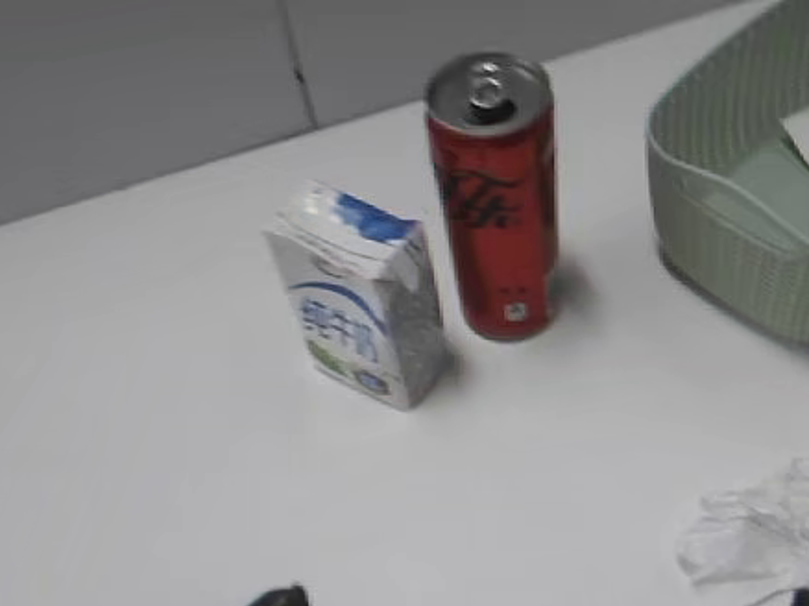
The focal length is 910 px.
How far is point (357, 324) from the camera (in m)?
0.398
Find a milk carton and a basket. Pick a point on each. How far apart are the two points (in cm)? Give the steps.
Milk carton: pixel (353, 263), depth ≈ 36.7 cm
Basket: pixel (752, 226), depth ≈ 40.1 cm
Difference across the image ≈ 17.1 cm
Depth difference = 40.1 - 36.7 = 3.4 cm
Total distance = √(difference across the image² + depth difference²) = √(17.1² + 3.4²) = 17.4 cm
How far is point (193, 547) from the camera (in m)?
0.413
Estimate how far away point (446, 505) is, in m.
0.419
